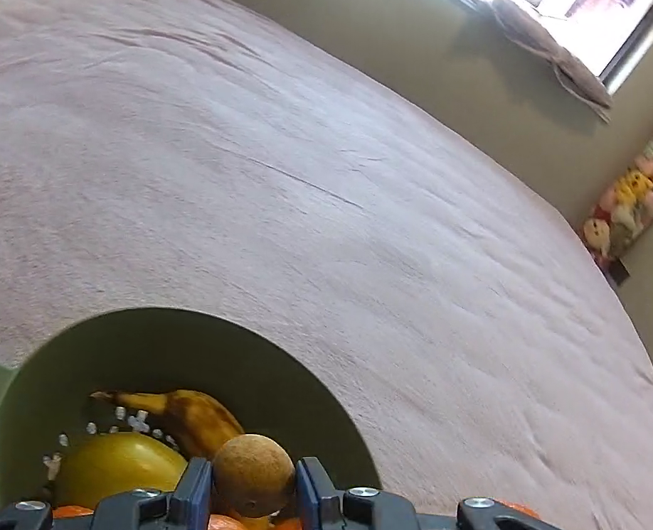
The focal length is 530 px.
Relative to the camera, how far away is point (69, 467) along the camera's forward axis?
0.716 ft

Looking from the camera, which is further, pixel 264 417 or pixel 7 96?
pixel 7 96

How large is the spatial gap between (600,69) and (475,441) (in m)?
2.505

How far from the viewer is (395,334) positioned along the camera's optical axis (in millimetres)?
539

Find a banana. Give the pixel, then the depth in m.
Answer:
(186, 408), 0.285 m

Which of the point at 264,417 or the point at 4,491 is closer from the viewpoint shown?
the point at 4,491

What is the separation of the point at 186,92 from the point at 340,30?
162.8cm

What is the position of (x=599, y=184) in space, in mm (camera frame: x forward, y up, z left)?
(2435, 449, -1388)

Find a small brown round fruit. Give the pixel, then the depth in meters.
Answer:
(254, 475), 0.137 meters

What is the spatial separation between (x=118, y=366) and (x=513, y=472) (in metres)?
0.395

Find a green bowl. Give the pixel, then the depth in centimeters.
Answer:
(142, 339), 27.4 centimeters

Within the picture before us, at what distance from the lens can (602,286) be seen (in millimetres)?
1340

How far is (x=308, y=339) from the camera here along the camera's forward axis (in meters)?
0.453

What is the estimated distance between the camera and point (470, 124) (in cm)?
233.6

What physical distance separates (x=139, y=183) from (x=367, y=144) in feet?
1.833

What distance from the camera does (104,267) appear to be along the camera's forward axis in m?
0.381

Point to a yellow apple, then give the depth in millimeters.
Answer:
(114, 472), 215 millimeters

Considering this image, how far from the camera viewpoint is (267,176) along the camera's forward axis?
0.652m

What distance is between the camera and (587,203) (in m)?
2.491

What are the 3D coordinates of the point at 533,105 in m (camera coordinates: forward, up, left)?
(2.274, 0.762, -0.967)
